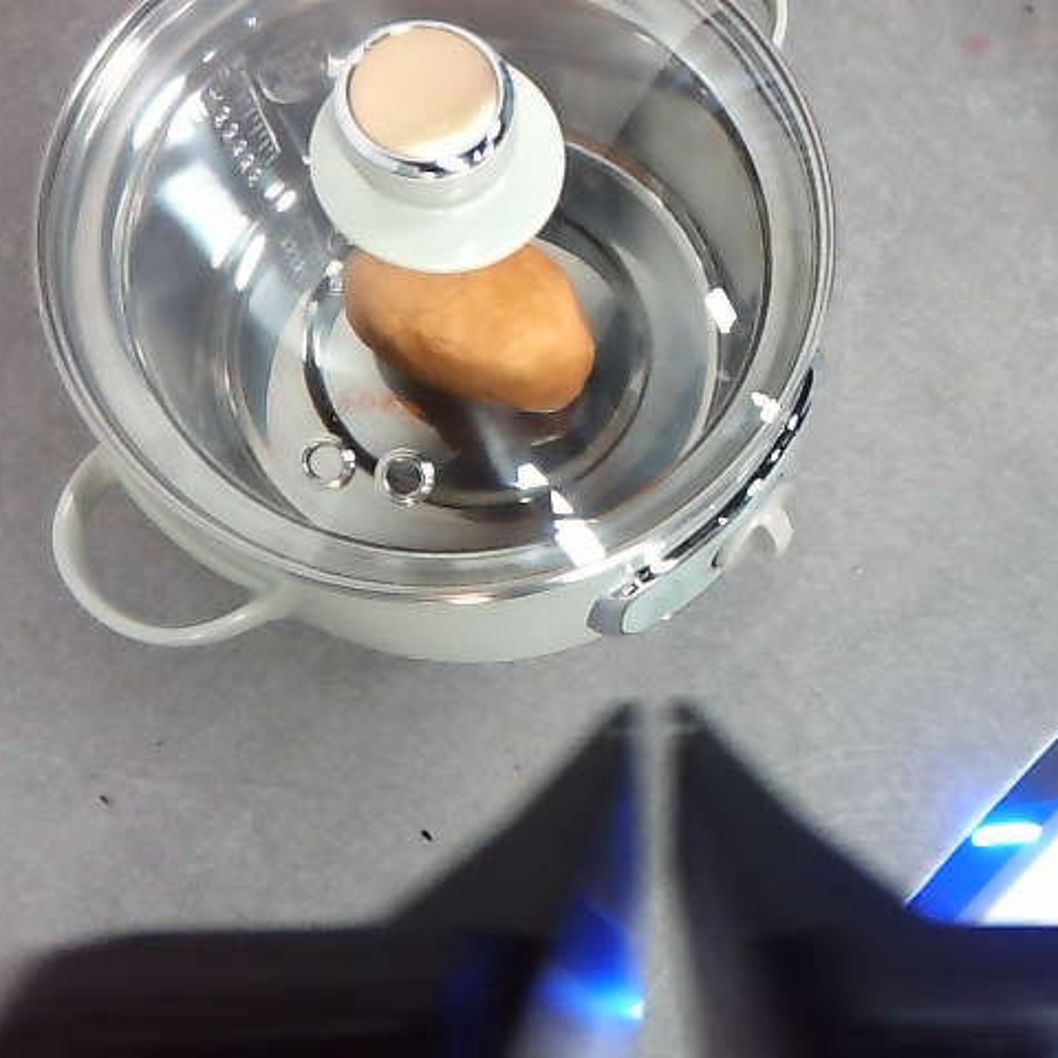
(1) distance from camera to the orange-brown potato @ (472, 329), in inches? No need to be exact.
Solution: 14 in
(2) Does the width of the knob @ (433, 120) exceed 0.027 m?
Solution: yep
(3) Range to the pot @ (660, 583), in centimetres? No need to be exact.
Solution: 32 cm
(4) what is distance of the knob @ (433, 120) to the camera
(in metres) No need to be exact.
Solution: 0.25 m
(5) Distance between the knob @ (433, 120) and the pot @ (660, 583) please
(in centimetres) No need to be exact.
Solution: 15 cm
